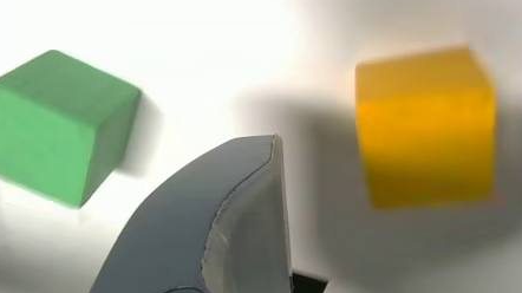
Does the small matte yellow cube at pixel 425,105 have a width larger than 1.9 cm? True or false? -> true
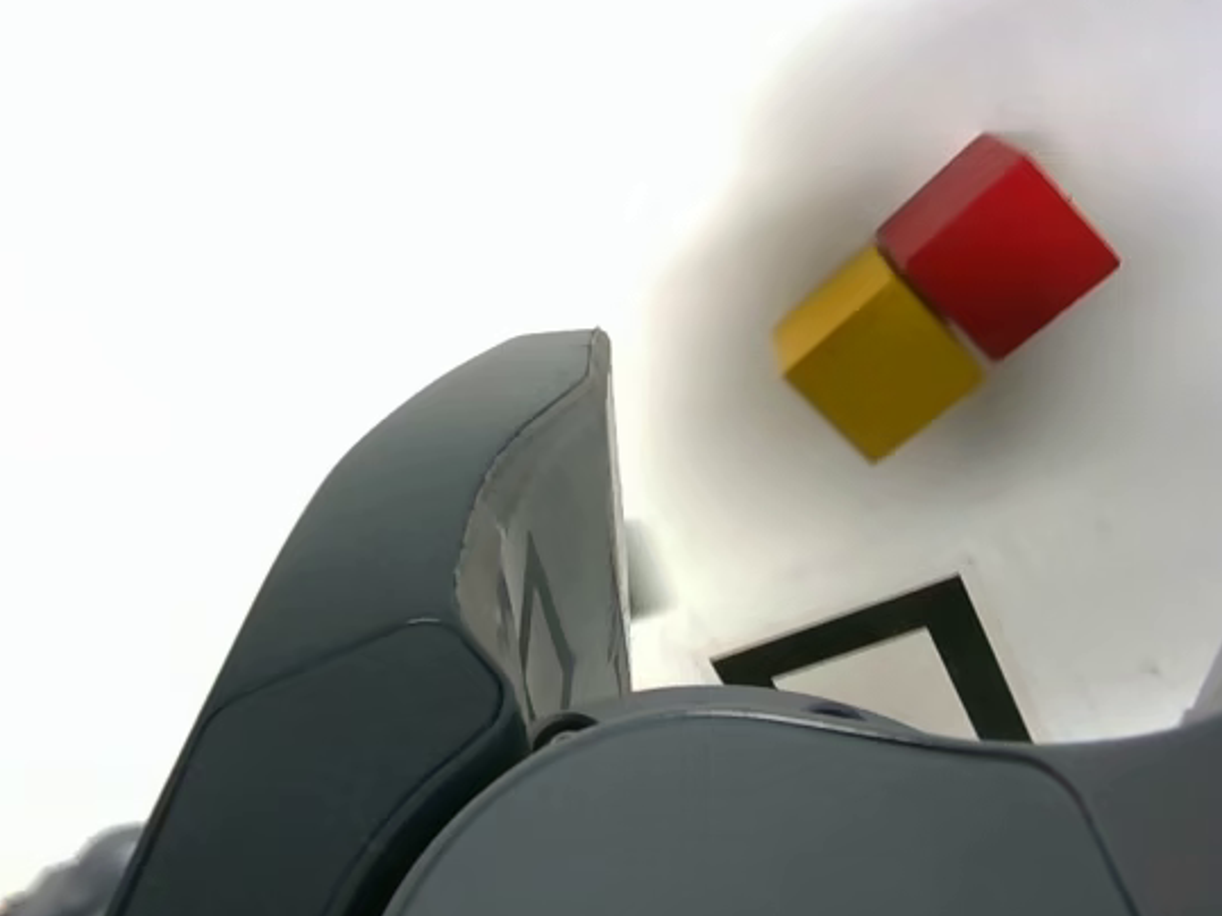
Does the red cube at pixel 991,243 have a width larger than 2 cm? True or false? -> true
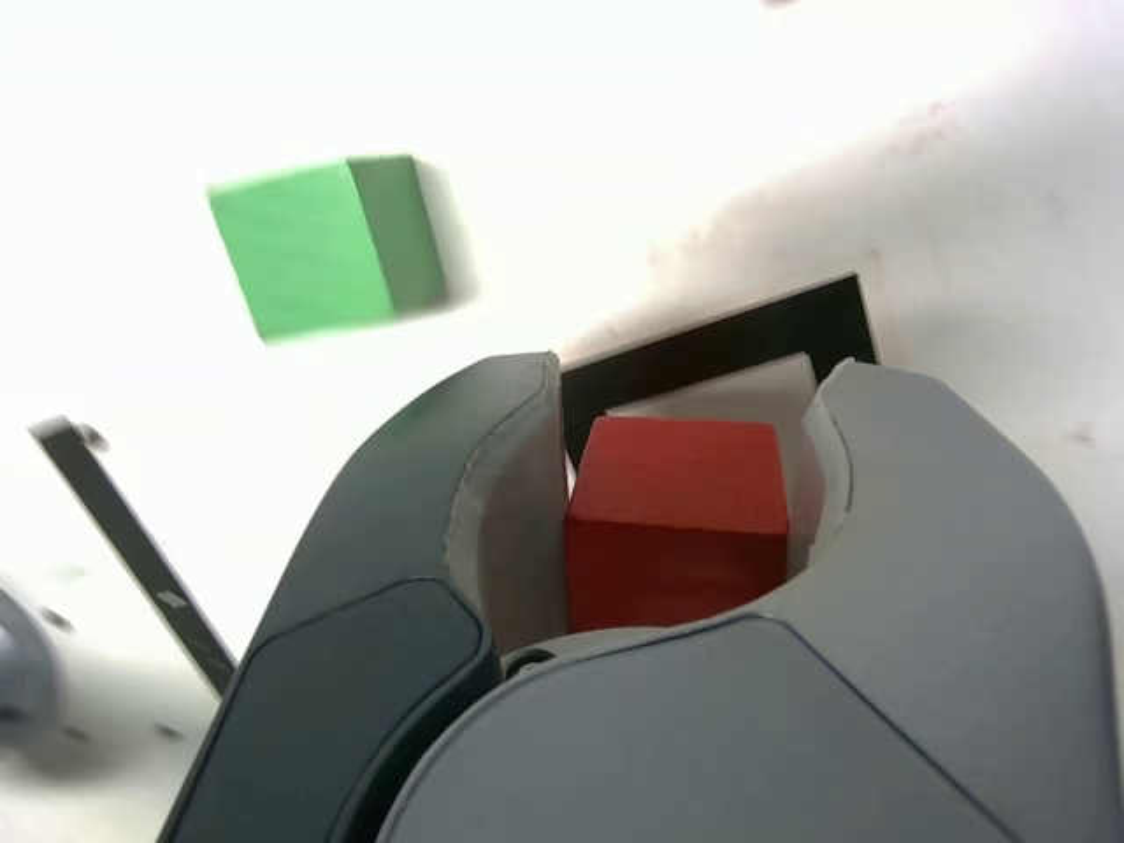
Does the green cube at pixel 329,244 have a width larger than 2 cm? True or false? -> true
